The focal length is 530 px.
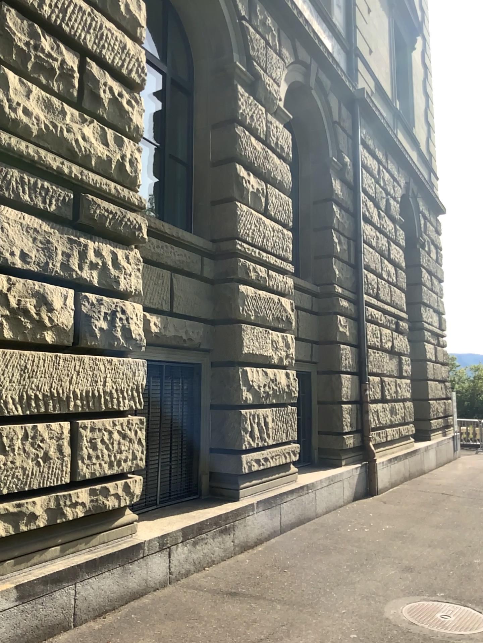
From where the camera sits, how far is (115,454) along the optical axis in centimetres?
443

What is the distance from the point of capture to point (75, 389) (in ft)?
13.4

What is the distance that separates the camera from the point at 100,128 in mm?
4742

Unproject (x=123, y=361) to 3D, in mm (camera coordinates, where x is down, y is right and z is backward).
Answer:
(407, -1010, -4598)

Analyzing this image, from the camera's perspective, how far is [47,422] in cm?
385

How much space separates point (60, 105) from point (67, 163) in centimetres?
46

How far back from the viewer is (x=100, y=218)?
15.0 feet

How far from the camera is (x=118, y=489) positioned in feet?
14.5

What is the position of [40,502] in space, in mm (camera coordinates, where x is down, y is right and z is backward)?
(1323, -1409, -3754)

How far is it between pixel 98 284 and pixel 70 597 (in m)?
2.36

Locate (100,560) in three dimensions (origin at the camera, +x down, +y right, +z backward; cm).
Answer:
(183, -104, -398)

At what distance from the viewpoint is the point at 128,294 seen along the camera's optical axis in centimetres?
480

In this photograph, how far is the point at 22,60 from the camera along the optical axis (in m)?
4.01

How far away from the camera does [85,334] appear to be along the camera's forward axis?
4.24 metres
